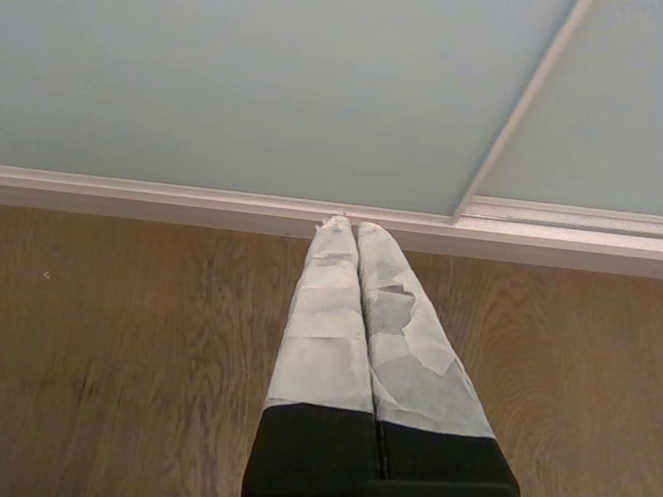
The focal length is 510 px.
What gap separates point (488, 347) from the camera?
0.748 m

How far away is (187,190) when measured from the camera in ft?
2.404

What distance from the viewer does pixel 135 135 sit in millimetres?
627

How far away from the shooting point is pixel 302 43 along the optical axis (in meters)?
0.486

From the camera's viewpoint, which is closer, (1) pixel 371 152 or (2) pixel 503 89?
(2) pixel 503 89

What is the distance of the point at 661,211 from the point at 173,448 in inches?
29.02

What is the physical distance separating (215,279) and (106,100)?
0.292 m

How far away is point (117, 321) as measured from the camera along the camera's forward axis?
705 mm

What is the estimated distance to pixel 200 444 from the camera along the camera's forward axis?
643mm

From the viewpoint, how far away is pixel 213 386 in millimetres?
679

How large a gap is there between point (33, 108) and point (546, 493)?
0.805 m

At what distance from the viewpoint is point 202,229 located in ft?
2.574

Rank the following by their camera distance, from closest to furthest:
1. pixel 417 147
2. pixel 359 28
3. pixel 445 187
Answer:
pixel 359 28 < pixel 417 147 < pixel 445 187

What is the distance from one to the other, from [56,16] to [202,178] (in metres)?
0.277

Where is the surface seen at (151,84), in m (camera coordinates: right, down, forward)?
(-0.195, -0.177, 0.545)

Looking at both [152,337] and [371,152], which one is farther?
[152,337]

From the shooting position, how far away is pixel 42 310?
27.59 inches

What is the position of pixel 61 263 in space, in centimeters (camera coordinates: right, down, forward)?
(-40.1, 2.3, 73.5)

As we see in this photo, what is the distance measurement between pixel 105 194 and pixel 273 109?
324mm

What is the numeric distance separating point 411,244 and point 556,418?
31.5cm

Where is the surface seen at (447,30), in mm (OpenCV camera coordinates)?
(103, -194, 466)

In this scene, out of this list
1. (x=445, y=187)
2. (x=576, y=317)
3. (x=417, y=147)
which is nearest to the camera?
(x=417, y=147)

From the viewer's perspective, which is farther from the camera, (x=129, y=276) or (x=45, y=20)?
(x=129, y=276)
